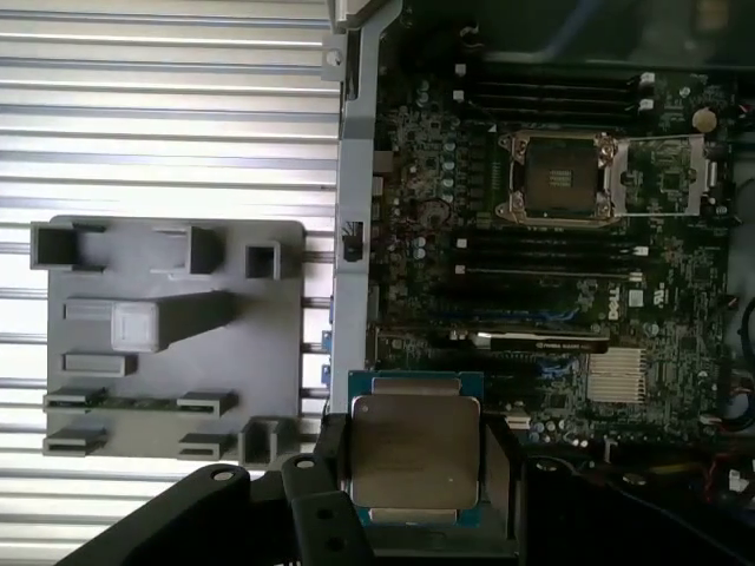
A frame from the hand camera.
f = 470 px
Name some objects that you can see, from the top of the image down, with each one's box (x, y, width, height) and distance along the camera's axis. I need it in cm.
green computer motherboard: [368, 66, 368, 380]; 37.7 cm
CPU socket: [495, 131, 122, 97]; 37.5 cm
silver heat sink: [587, 348, 59, 55]; 37.8 cm

